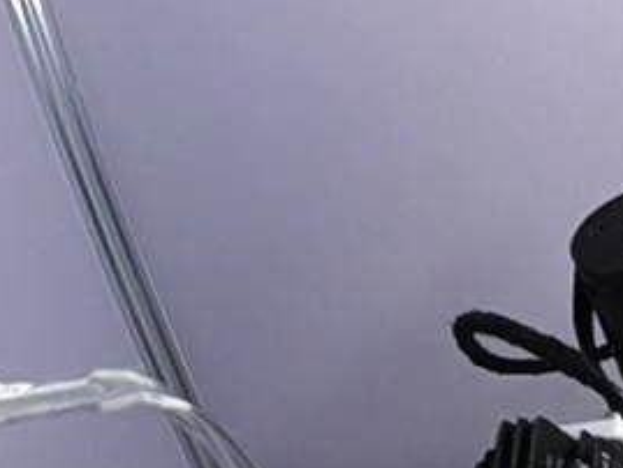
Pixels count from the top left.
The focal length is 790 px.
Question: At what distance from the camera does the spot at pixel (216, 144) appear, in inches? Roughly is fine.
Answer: It's 30 inches away.

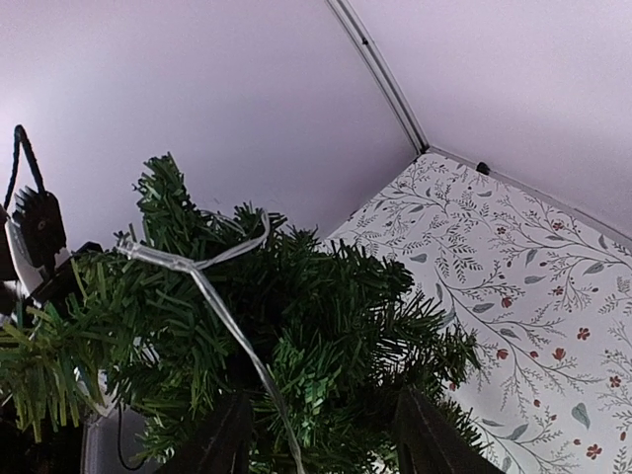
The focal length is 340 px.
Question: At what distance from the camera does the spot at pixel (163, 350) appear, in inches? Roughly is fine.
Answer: It's 5 inches away.

